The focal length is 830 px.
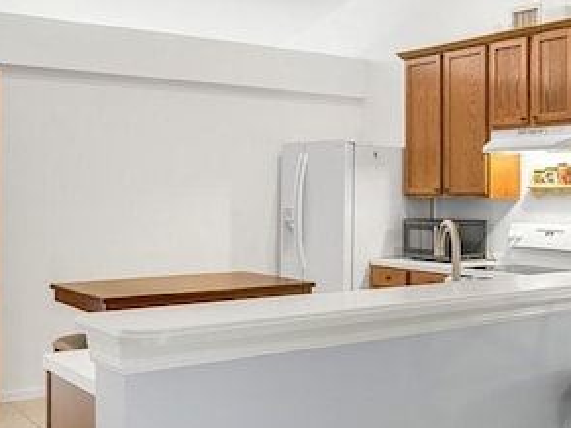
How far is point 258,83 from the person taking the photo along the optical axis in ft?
21.5

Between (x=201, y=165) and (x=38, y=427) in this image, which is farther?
(x=201, y=165)

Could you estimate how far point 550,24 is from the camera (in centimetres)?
494

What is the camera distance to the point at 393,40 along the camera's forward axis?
6.73 metres

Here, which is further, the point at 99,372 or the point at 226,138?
the point at 226,138

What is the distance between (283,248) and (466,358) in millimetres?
4224

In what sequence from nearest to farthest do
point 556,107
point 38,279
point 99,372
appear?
point 99,372, point 556,107, point 38,279

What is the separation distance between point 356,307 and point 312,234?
4096 millimetres

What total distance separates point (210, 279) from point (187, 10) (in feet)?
9.98

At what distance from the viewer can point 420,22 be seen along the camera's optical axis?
6434 mm

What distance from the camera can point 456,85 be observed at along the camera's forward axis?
18.9 feet

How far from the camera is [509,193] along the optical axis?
5597 mm

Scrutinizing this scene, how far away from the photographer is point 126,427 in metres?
1.92

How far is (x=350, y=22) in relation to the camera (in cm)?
717

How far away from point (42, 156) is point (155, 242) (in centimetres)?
98

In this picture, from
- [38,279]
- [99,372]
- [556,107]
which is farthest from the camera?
[38,279]

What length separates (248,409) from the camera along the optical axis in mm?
2082

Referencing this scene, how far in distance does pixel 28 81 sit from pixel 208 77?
49.1 inches

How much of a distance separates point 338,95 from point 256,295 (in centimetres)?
320

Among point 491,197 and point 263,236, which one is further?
point 263,236

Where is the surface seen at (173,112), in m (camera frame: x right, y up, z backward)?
(-0.80, 0.75, -6.33)

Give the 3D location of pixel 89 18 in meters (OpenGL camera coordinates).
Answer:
(-1.47, 1.50, -6.66)

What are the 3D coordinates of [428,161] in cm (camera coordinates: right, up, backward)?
(105, 38, -602)
